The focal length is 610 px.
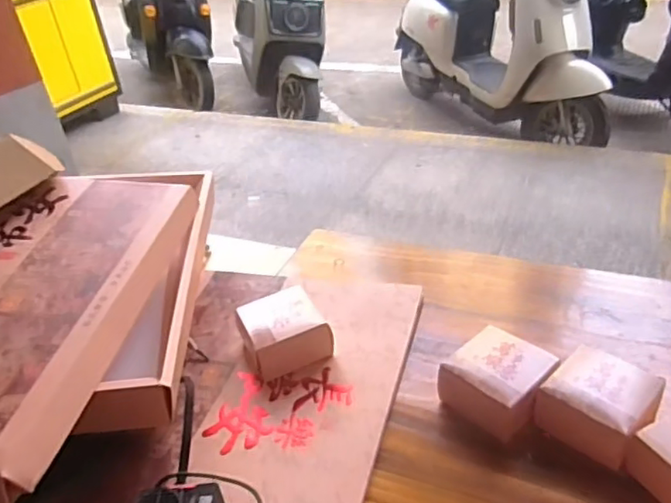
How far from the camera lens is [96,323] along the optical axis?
609mm

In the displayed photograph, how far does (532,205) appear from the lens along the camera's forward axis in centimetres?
257.3

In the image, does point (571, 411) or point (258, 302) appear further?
point (258, 302)

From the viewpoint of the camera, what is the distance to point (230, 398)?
688 mm

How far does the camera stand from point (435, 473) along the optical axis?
57.8cm

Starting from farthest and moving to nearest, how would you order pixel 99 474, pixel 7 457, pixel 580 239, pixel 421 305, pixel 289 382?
pixel 580 239, pixel 421 305, pixel 289 382, pixel 99 474, pixel 7 457

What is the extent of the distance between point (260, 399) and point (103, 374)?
175 millimetres

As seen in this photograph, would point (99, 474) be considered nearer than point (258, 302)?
Yes

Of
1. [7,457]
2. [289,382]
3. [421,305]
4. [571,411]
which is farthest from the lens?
[421,305]

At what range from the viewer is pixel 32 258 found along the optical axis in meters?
0.689

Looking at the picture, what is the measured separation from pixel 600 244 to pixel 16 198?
2.039 m

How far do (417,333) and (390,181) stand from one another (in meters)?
2.163

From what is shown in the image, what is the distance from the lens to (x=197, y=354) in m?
0.756

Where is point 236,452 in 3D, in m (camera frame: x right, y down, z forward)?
(-0.101, 0.205, 0.624)

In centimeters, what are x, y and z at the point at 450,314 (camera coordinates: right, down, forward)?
(14.9, 8.2, 78.4)

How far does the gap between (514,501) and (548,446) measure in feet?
0.251

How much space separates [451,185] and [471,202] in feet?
0.579

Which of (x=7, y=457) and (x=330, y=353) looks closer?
(x=7, y=457)

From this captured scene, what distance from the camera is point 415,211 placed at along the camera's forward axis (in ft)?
8.556

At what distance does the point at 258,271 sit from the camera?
887 millimetres

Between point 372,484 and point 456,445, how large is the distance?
93mm

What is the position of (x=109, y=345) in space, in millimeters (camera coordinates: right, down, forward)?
(-222, 92, 606)

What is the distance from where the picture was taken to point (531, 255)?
2.237 metres
